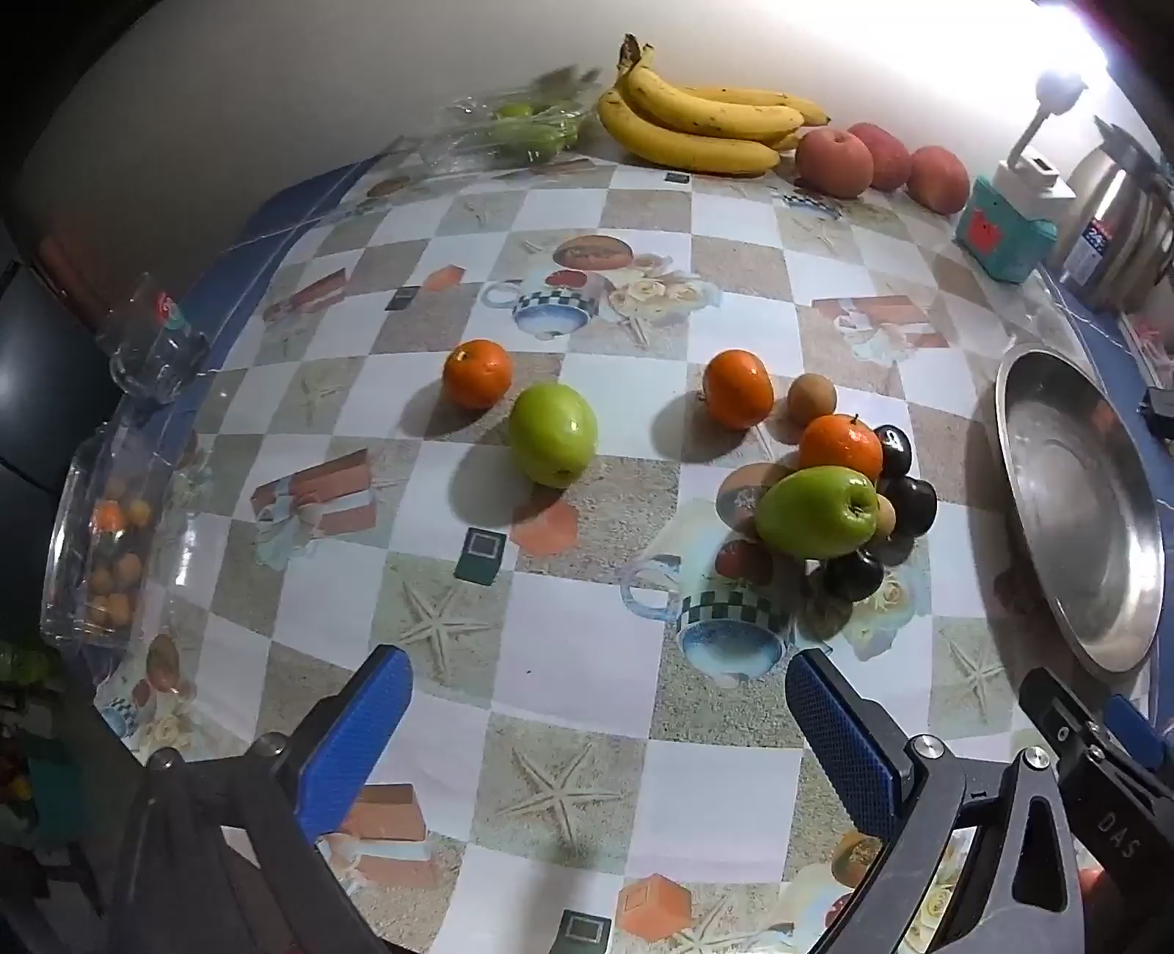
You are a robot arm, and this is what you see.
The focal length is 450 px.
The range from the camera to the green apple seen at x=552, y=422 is 18.1 centimeters.
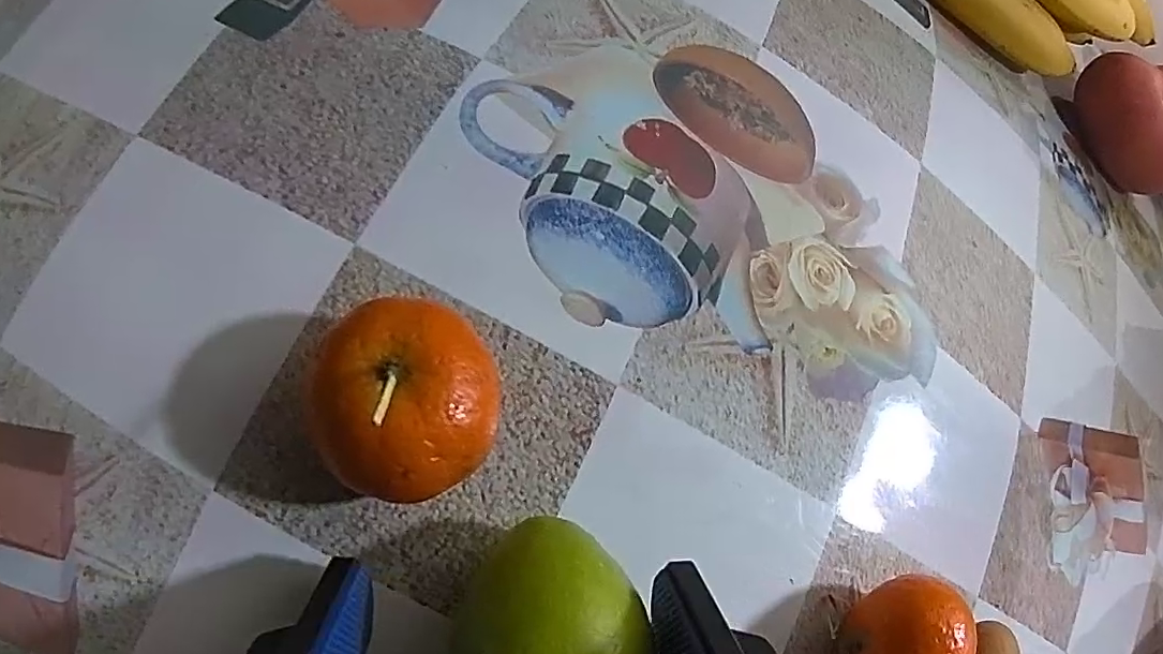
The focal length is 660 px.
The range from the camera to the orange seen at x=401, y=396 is 10.7 centimeters.
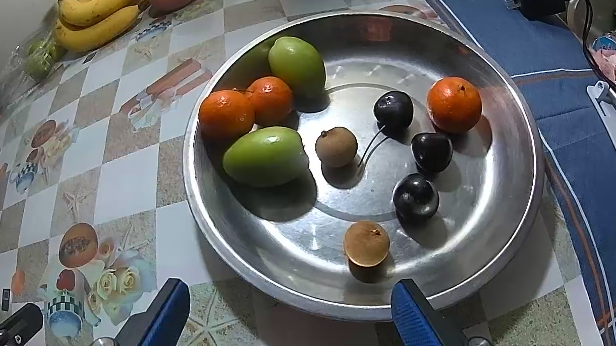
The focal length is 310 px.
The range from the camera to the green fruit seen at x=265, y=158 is 17.9 centimeters.
